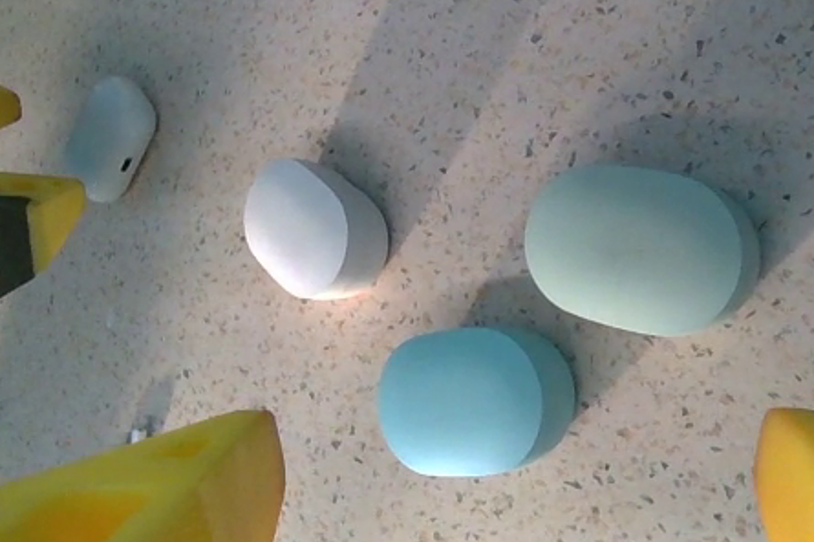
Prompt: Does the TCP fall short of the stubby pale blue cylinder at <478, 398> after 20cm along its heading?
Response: no

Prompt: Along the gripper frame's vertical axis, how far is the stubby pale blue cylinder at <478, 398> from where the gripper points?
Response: 6.6cm down

